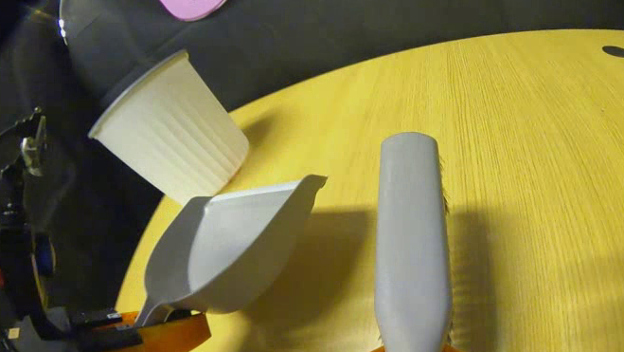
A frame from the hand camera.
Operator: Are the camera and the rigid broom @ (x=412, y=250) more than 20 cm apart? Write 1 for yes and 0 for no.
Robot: 0
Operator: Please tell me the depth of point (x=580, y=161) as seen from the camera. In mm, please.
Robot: About 181 mm.
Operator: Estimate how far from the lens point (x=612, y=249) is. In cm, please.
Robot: About 12.3 cm.
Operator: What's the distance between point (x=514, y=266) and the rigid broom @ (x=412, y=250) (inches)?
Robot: About 4.3 in.
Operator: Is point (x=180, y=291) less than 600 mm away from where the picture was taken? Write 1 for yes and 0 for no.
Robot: 1
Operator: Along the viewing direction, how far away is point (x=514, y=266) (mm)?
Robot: About 163 mm.
